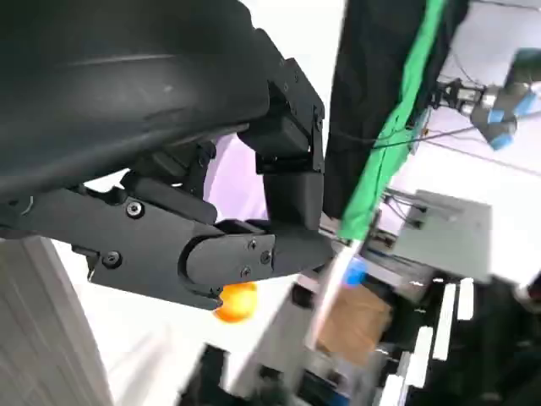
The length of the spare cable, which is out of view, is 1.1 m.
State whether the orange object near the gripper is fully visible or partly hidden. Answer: Partly hidden
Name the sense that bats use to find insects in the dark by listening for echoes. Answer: Bats use echolocation, which relies on hearing.
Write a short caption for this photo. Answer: Black robot gripper above a white surface
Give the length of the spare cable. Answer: 1.1 m
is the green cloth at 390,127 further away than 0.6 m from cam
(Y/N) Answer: Y
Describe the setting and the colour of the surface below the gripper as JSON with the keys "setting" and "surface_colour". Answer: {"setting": "indoor robotics workspace", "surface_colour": "white"}
